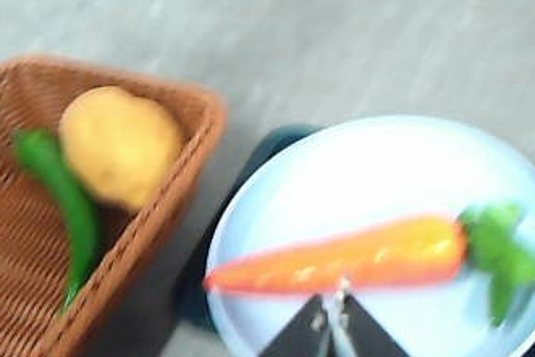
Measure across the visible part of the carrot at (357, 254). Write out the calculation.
True size ≈ 13.1 cm
Opposite edges: (222, 265), (465, 246)
Size in the image = √((465 − 222)² + (265 − 246)²) = 244 px
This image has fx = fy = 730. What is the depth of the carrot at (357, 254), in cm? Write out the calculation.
Depth = focal length × true size / size in the image = 730 × 13.1 / 244 = 39.2 cm
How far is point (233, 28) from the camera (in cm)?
61.9
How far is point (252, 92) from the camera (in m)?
0.559
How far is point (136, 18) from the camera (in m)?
0.650
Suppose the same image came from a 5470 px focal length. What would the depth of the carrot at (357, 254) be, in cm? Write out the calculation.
Depth = focal length × true size / size in the image = 5470 × 13.1 / 244 = 293.7 cm
